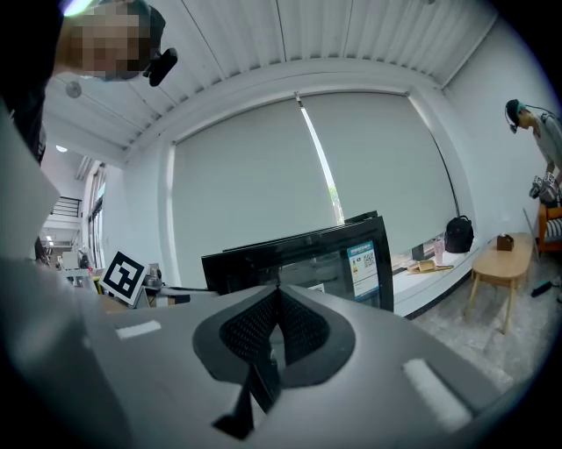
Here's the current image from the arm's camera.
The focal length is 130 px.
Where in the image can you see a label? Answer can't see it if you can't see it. (364, 264)
